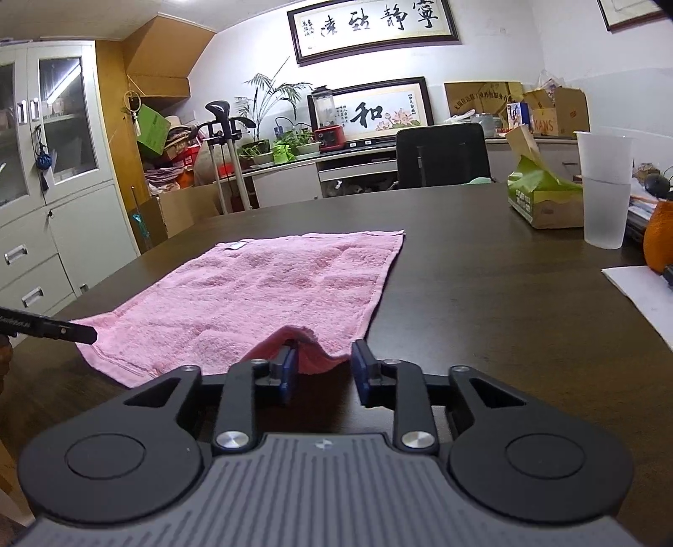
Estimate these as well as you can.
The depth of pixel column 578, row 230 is 315 mm.
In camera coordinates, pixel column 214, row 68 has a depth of 1986 mm.
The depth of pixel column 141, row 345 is 263 mm.
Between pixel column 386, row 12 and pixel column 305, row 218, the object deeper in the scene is pixel column 386, row 12.
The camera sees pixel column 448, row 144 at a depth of 1258 mm.
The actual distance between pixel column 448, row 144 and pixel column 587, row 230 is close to 1150 mm.
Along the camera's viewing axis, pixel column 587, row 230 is 273 mm out.
